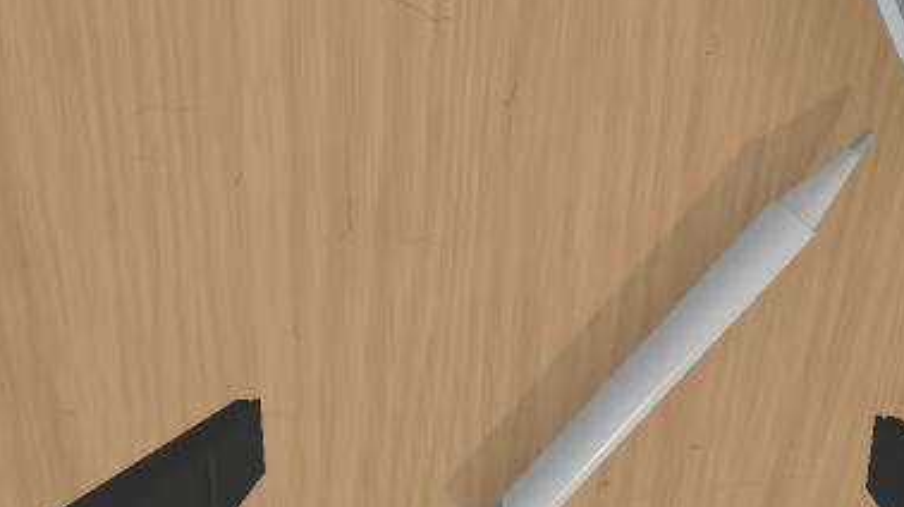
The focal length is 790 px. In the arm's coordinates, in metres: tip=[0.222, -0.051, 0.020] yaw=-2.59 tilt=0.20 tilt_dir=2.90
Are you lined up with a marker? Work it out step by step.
Marker: pixel (661, 359)
Spot straight below the gripper: (521, 235)
Offset right in the picture ≈ 0.034 m
Offset up in the picture ≈ -0.029 m
Picture right, in the arm's axes = (cos(yaw), sin(yaw)) = (cos(-2.59), sin(-2.59)) = (-0.852, -0.524)
Picture up, in the arm's axes = (-sin(yaw), cos(yaw)) = (0.524, -0.852)
Move = offset right × picture right + offset up × picture up = 0.034 × (-0.852, -0.524) + (-0.029) × (0.524, -0.852) = (-0.044, 0.007) m
Goal = tip + move = (0.222, -0.051) + (-0.044, 0.007) = (0.178, -0.044) m
Length of the move = √((-0.044)² + 0.007²) = 0.045 m
Lined up (within 0.02 m)? 0.045 ≥ 0.02, so no
